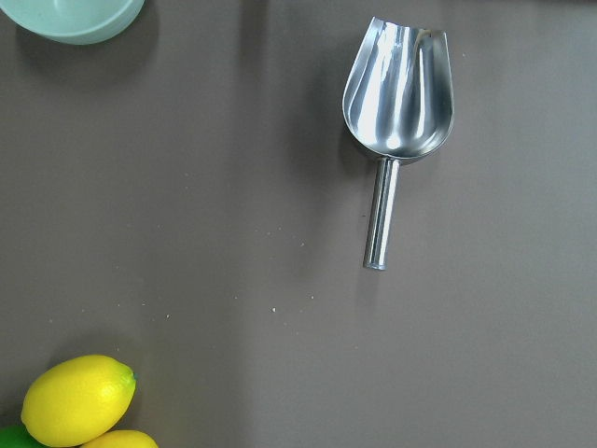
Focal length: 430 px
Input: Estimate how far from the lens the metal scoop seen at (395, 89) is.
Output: Its depth is about 40 cm.
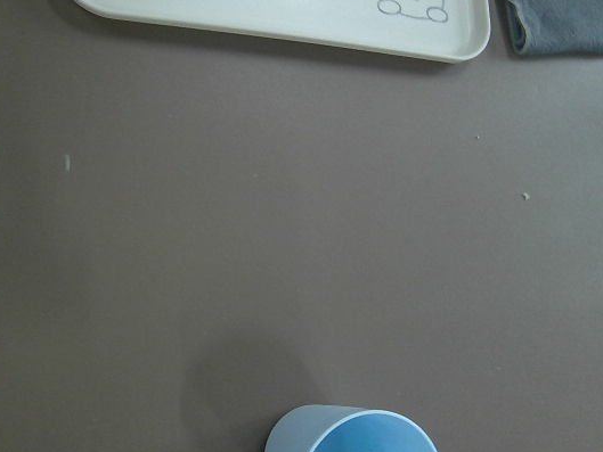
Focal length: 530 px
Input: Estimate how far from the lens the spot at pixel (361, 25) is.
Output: Its depth is about 38 cm.
